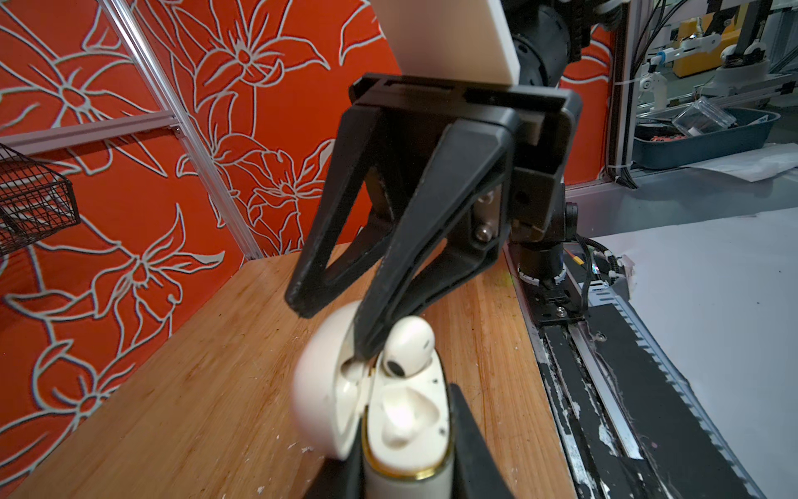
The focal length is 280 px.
Which way does the white charging case at (x=408, y=442) have to go in the picture to reach the earbud at (x=408, y=349)? Up or down?
a) up b) down
a

Does the earbud at (x=408, y=349) span more than 3 cm in width?
a) No b) Yes
a

